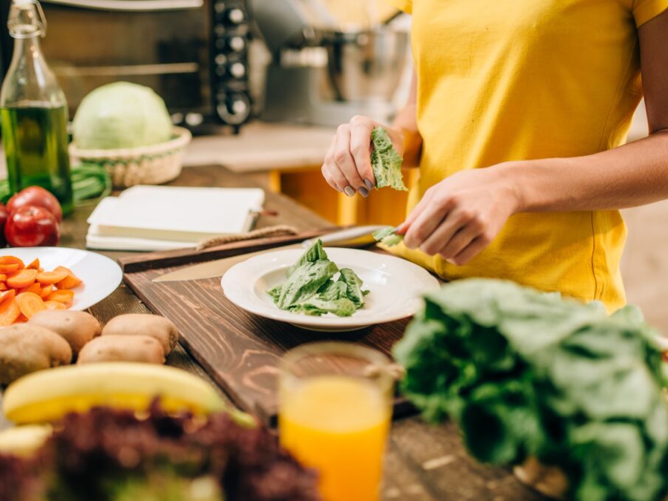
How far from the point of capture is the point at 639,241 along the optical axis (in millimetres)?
2771

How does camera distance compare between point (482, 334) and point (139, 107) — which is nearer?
point (482, 334)

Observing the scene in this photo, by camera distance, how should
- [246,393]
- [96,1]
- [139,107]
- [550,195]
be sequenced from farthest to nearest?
[96,1]
[139,107]
[550,195]
[246,393]

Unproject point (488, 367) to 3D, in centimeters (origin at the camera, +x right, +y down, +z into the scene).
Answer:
(14, 11, 63)

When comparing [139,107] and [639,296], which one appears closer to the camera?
[139,107]

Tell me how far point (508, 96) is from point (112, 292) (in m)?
0.76

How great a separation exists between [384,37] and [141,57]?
33.9 inches

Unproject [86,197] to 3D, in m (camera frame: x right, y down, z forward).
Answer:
(-0.65, -0.14, 1.78)

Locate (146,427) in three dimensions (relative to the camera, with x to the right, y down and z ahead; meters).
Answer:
(-0.15, 0.14, 0.54)

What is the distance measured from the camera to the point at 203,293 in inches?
46.0

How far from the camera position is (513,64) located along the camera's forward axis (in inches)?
45.3

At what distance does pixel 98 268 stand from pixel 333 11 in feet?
6.18

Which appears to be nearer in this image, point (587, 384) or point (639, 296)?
point (587, 384)

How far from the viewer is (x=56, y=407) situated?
0.69 meters

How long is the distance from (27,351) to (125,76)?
172 cm

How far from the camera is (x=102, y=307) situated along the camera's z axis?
3.72 ft

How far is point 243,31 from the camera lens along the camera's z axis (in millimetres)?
2429

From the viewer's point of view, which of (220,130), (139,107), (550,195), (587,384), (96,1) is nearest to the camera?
(587,384)

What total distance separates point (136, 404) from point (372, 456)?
0.81 ft

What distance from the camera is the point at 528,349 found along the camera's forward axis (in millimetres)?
587

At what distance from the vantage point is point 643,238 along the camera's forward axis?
109 inches

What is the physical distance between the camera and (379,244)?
130 cm

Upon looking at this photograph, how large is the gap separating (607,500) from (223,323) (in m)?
0.61
